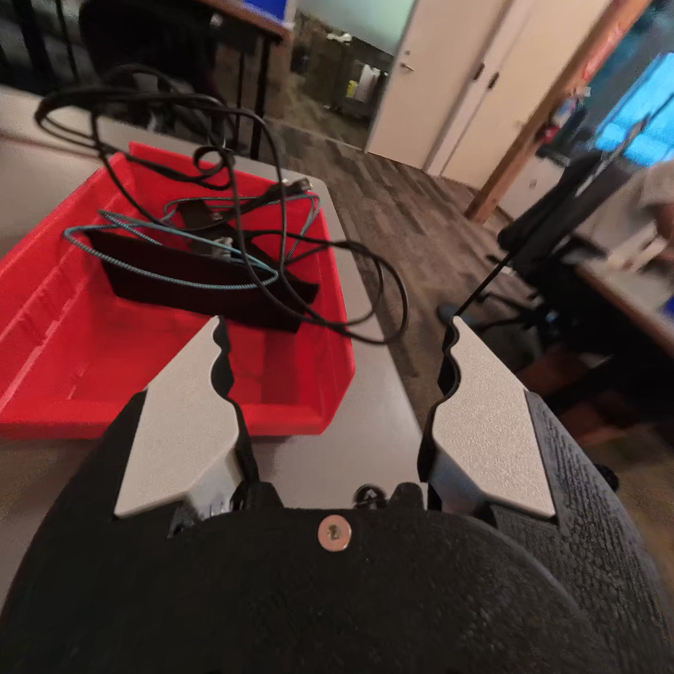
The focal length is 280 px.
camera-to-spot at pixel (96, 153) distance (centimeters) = 45
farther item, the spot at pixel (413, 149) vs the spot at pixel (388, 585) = spot at pixel (413, 149)
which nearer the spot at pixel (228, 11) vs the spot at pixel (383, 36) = spot at pixel (228, 11)
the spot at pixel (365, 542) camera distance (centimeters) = 5
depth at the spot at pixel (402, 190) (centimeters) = 318
